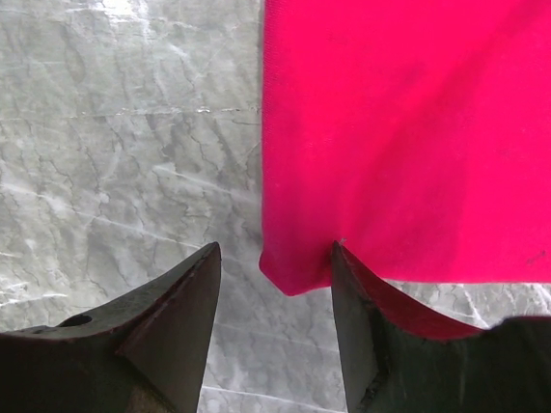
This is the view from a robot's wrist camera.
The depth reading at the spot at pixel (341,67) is 13.0 cm.
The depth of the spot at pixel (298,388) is 19.9 cm.
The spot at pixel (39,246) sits 15.8 cm from the camera.
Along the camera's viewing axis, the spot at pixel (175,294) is 9.4 cm out.
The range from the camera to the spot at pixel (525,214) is 15.5 cm.
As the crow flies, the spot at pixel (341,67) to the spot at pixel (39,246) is 13.9 cm.
